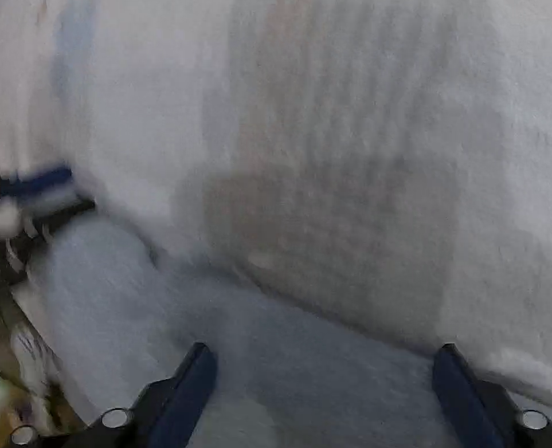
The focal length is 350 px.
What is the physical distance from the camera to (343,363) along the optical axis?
0.120m

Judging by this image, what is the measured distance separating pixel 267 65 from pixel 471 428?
0.130m

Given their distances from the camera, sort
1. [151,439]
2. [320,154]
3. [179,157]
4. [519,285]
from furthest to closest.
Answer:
[179,157] → [320,154] → [519,285] → [151,439]

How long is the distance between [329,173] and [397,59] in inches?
1.73

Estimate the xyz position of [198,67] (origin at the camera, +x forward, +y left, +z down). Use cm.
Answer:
(13.6, 3.4, -6.5)

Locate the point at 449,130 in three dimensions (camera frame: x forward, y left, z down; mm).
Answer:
(92, -49, -28)

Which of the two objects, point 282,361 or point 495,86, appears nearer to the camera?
point 495,86

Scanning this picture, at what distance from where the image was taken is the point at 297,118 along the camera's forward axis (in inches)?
4.65

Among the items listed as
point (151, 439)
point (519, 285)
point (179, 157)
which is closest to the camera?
point (151, 439)

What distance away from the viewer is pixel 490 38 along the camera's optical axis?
77 mm

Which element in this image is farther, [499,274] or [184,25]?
[184,25]

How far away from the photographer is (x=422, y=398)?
10.4cm

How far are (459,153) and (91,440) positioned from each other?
119mm

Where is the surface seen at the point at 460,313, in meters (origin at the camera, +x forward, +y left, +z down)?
(0.102, -0.060, 0.029)

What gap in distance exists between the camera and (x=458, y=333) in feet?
0.344

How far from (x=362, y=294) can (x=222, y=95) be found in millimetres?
92

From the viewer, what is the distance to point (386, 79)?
9.9cm

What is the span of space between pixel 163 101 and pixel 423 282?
133 mm

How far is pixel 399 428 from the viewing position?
0.105 m

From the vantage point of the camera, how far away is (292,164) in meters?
0.124

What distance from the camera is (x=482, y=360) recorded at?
0.332 feet

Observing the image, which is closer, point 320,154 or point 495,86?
point 495,86

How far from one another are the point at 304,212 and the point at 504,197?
6.8 cm
